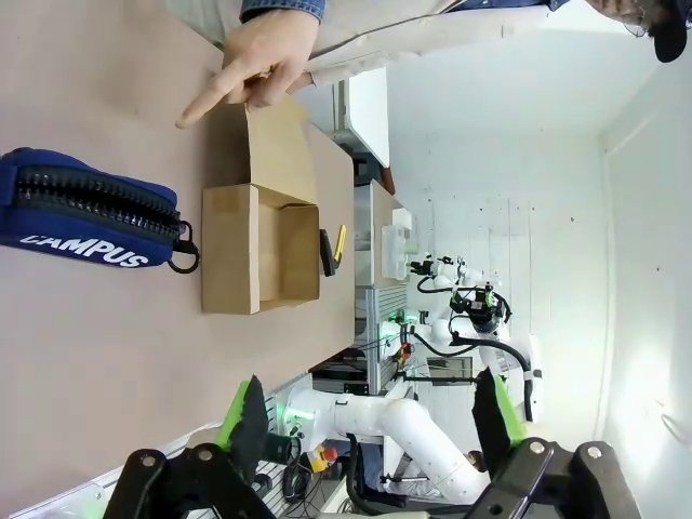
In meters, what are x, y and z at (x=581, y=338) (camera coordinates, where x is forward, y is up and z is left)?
(3.079, -0.658, -2.114)

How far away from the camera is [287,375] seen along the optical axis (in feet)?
2.604

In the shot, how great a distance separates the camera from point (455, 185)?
3425 mm

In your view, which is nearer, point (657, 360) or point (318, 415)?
point (318, 415)

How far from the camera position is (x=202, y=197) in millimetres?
545

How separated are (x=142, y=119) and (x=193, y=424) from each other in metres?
0.423

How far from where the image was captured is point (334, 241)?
1.072 m

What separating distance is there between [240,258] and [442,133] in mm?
3143

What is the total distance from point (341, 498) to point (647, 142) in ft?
9.446

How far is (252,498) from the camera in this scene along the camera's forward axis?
8.0 centimetres

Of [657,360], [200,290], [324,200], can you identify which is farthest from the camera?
[657,360]

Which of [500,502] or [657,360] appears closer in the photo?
[500,502]

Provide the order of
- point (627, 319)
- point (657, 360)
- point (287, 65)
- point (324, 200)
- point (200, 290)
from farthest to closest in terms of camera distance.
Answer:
point (627, 319) → point (657, 360) → point (324, 200) → point (200, 290) → point (287, 65)

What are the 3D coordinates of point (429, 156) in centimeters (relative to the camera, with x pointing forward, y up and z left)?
(348.0, 101.6, -76.1)

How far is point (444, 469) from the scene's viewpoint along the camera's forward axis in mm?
901

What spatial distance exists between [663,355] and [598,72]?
1.882m

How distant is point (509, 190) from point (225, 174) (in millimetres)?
3175

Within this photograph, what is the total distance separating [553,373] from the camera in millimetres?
3171

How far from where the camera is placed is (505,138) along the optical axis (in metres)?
3.235

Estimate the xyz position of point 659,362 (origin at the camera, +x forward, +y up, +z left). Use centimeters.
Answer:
(199.8, -65.3, -210.6)

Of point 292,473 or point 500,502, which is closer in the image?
point 500,502

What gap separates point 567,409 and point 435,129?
2.847 metres

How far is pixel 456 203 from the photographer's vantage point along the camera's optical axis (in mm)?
3435
